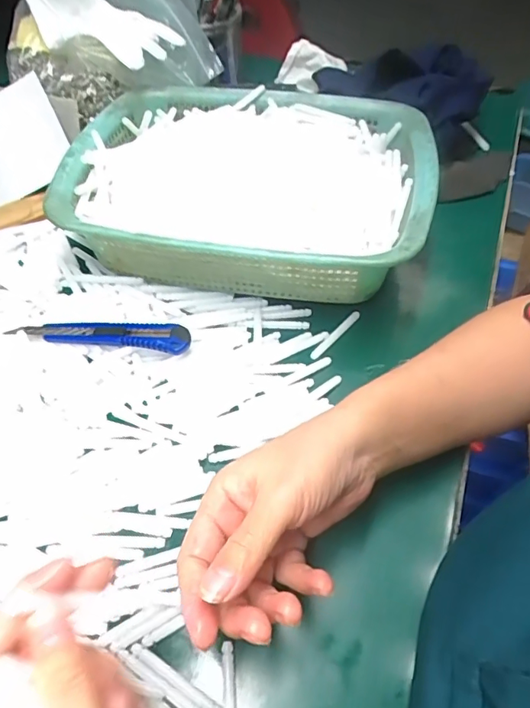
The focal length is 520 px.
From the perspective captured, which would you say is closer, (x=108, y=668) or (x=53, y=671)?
(x=53, y=671)

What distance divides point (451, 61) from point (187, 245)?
1.106 ft

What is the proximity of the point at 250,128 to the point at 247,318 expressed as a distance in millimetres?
183

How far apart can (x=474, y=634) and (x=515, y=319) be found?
0.650 ft

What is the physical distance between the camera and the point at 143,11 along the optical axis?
1.568ft

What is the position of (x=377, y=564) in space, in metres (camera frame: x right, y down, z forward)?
(0.071, 0.132, 0.325)

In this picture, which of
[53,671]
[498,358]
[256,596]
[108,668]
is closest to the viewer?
[53,671]

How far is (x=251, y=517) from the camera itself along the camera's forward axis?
9.19 inches

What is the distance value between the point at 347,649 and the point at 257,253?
248 millimetres

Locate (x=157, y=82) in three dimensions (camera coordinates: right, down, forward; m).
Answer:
(-0.100, -0.251, 0.480)

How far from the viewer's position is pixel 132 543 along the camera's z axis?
0.313 meters

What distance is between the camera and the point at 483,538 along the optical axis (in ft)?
0.824

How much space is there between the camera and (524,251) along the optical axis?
71.3 centimetres

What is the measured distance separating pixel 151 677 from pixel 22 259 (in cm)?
33.3

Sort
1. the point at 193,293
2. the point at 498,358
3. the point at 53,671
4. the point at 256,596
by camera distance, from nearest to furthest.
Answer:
1. the point at 53,671
2. the point at 256,596
3. the point at 498,358
4. the point at 193,293

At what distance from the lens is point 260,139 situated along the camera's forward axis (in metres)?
0.468

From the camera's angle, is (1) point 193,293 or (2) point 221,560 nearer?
(2) point 221,560

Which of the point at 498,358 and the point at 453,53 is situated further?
the point at 453,53

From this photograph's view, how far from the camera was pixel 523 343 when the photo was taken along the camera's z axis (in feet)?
1.065

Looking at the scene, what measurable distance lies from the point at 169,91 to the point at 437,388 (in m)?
0.365

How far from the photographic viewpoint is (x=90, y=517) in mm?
319

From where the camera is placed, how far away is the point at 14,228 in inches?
17.89

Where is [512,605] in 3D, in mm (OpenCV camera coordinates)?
(107, 109, 223)
